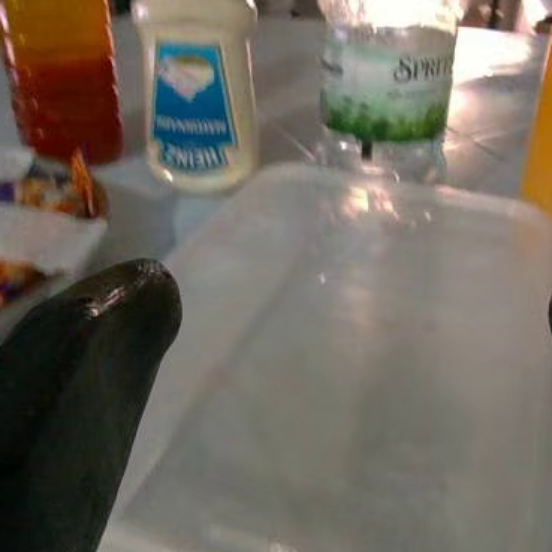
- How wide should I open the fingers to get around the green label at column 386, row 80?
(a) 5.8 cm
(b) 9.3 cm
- a
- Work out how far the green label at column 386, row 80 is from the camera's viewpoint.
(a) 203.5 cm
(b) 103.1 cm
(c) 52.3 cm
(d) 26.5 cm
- d
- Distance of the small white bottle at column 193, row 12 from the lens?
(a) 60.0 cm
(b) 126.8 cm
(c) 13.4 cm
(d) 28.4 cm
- d
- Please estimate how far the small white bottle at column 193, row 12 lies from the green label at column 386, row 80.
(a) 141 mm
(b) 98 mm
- b
